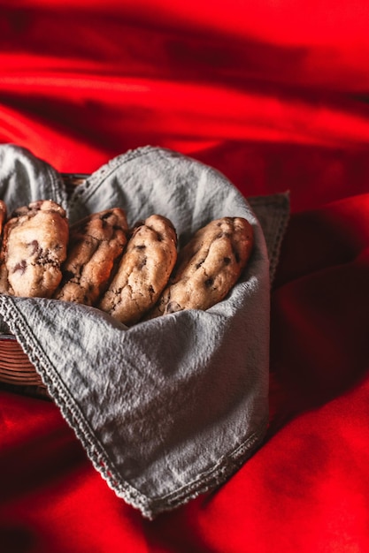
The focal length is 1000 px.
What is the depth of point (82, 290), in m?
0.64
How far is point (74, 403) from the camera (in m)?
0.59
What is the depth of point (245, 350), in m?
0.64
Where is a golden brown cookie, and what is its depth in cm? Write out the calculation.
Pixel: (142, 270)
Edge pixels: (119, 320), (166, 219)
Size in pixels = sqrt((166 - 119)^2 + (320 - 219)^2) = 111 px
Physical size: about 7.2 cm
Distance = focal length * physical size / size in pixels = 1000 * 7.2 / 111 = 64.9 cm
